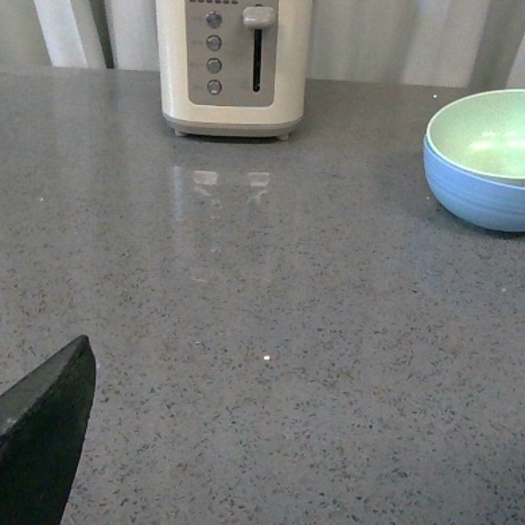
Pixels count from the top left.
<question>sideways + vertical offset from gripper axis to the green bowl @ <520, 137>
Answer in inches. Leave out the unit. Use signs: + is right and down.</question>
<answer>(8.4, 3.3)</answer>
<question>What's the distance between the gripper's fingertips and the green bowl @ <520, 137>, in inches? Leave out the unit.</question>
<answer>17.1</answer>
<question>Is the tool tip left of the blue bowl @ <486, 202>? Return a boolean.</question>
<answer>True</answer>
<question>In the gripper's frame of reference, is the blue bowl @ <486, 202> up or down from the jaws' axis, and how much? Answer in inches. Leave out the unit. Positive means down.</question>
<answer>3.9</answer>
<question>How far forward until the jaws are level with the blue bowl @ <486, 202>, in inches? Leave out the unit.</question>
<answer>10.7</answer>
